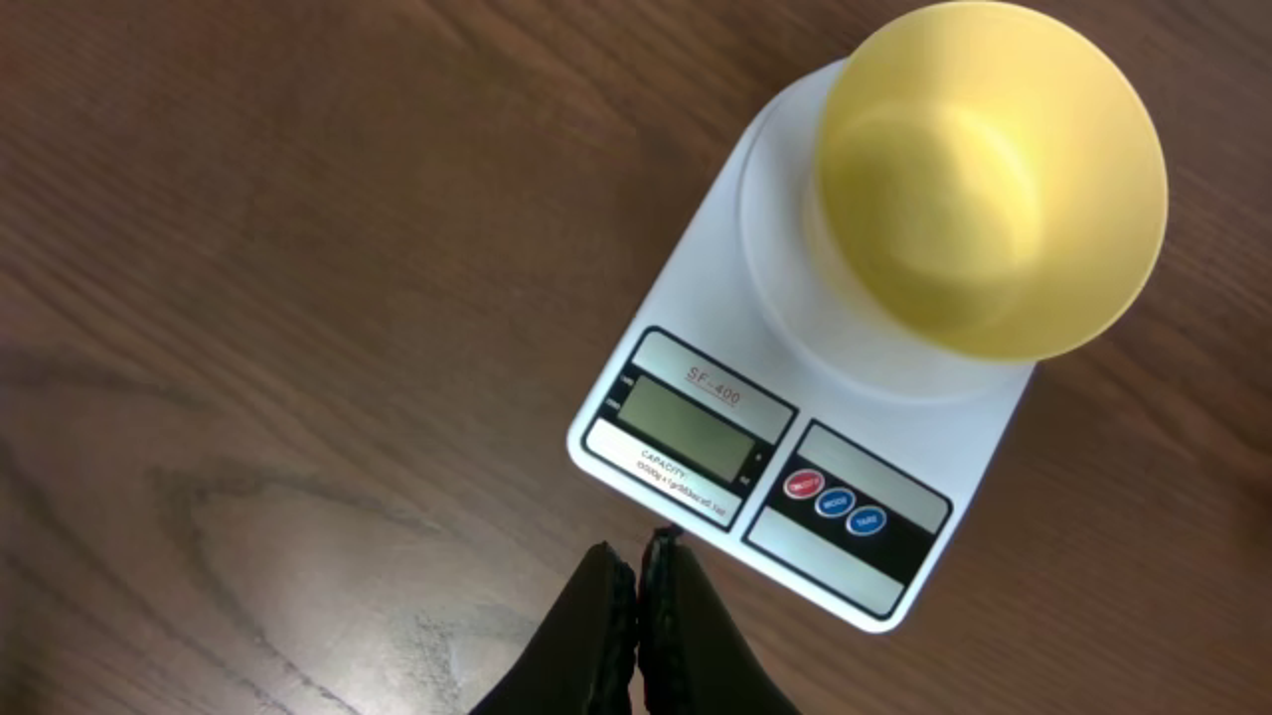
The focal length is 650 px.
Q: As the camera sees it, how much left or right, up or down, and forward or back does the display at column 660, row 414 need to travel to get to the white scale at column 797, row 429?
A: Right by 5.3 cm, down by 0.6 cm, forward by 0.2 cm.
Q: Does the display have a width smaller than 3 cm?
A: Yep.
